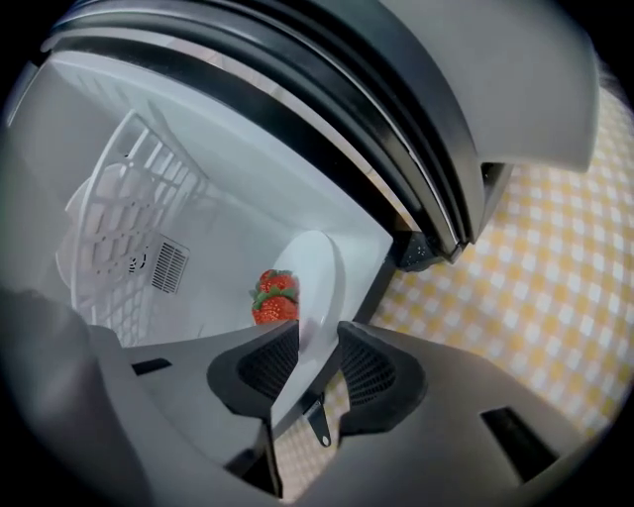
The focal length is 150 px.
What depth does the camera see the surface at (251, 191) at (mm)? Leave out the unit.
144
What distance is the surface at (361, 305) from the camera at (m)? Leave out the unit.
0.104
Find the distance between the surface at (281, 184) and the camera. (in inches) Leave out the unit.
3.7
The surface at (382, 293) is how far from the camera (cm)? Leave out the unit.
11.5
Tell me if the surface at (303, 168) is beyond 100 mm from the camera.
No.
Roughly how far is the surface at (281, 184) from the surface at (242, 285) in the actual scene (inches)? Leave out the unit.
8.9
